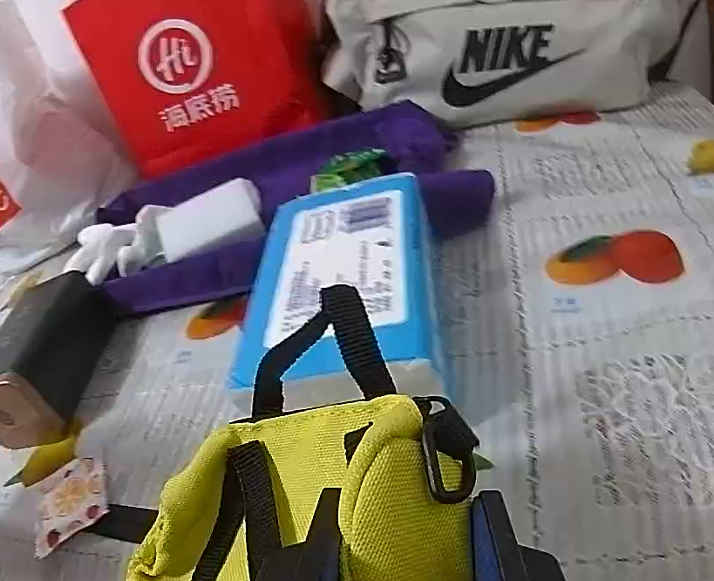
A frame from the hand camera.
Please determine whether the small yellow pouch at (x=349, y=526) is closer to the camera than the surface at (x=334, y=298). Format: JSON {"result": true}
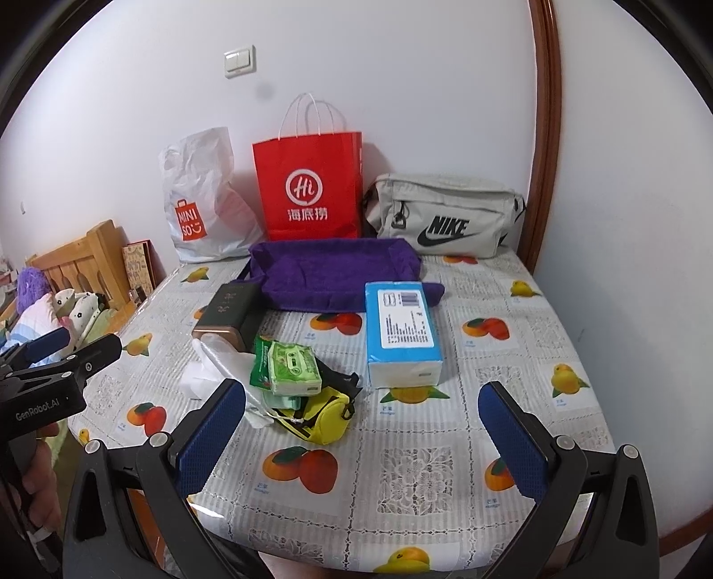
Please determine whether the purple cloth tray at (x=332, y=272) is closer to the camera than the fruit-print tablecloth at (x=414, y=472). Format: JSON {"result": false}
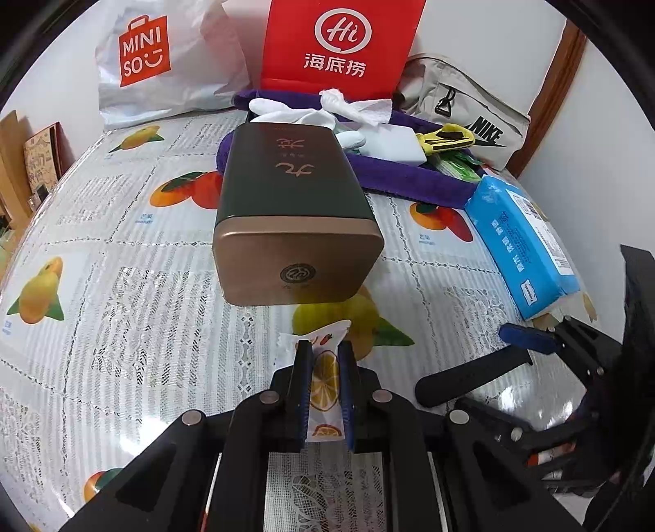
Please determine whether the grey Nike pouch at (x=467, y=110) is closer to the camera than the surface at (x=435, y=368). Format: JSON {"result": false}
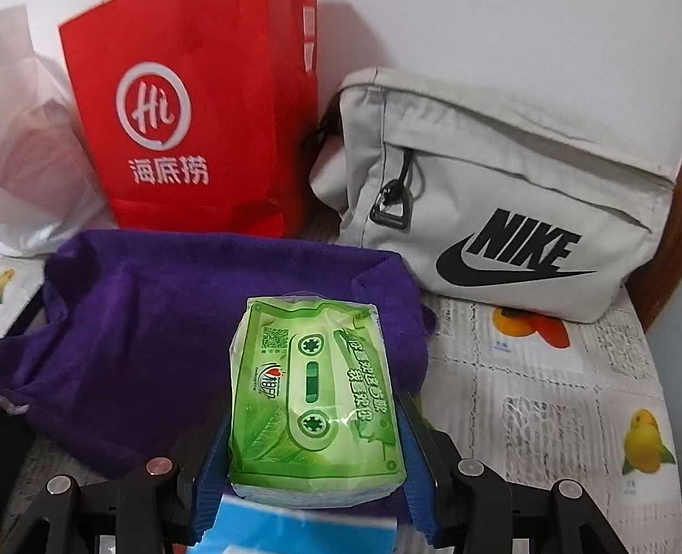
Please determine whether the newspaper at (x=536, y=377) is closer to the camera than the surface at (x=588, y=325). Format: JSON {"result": true}
